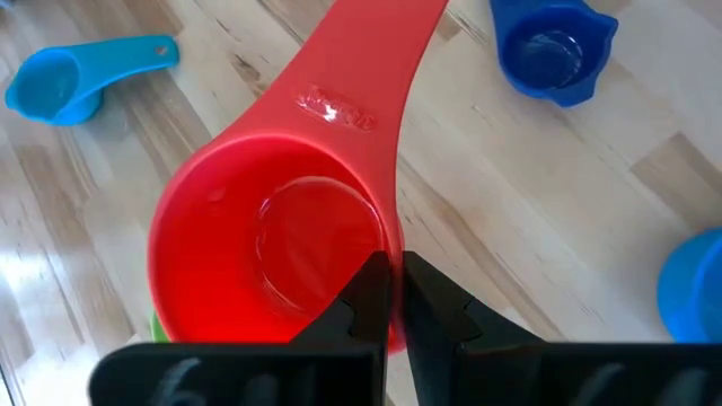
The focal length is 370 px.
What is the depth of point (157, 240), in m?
0.113
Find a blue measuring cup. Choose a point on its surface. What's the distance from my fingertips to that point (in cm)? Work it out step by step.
Where the fingertips would meet: at (397, 269), depth ≈ 11.0 cm
Blue measuring cup: at (53, 94), depth ≈ 29.5 cm
Ahead = object depth − fingertip depth = 29.5 − 11.0 = 18.5 cm
Right of the fingertips ≈ -26.3 cm
Down from the fingertips ≈ -11.0 cm
Total distance = √(ahead² + right² + down²) = √(18.5² + (-26.3)² + (-11.0)²) = 34.0 cm
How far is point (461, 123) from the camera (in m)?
0.222
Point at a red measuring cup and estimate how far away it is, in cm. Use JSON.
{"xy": [274, 219], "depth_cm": 13.8}
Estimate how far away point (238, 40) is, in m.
0.278
